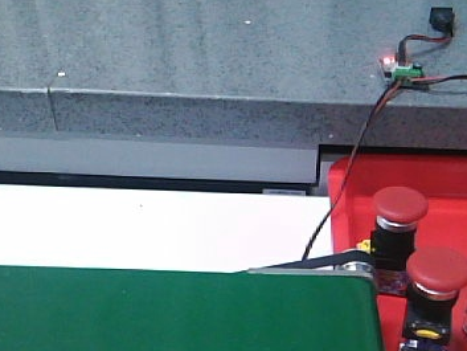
1. How wide do my fingers need to spread to hold the red button near (398, 204) (centimeters)?
3.5cm
2. Compute the depth of the red button near (398, 204) in camera coordinates. In centimeters, please.
43.6cm
